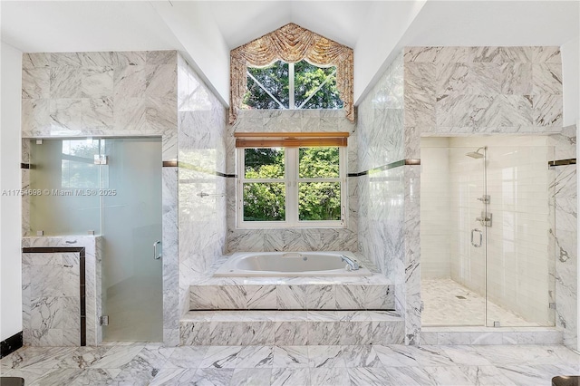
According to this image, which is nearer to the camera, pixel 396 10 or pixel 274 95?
pixel 396 10

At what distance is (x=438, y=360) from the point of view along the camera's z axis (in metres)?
2.14

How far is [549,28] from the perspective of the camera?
2141 mm

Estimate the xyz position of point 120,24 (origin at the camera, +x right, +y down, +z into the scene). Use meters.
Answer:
(-1.18, -1.17, 2.03)

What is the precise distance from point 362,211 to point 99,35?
3.18 meters

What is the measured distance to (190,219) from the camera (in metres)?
2.65

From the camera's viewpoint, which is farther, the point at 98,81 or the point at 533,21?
the point at 98,81

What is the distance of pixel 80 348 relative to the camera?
2.36 meters

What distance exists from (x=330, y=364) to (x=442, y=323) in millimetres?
1071

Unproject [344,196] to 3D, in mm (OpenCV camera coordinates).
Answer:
(763, 44, 4066)

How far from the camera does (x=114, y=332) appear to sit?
2445mm

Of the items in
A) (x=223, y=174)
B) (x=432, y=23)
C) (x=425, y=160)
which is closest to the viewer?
(x=432, y=23)

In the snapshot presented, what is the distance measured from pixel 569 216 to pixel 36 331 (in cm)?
444

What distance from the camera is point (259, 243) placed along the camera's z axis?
3.97 metres

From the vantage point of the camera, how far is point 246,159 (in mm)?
4113

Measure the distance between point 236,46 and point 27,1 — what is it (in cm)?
233

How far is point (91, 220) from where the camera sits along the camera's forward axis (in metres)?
2.46

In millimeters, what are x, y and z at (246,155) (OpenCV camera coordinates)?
(-606, -530, 4113)

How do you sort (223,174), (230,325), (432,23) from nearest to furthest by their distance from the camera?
(432,23)
(230,325)
(223,174)

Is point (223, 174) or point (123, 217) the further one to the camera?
point (223, 174)

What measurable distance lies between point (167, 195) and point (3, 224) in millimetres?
1238

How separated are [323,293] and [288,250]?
4.58 feet

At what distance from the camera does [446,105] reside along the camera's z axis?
2.38 metres
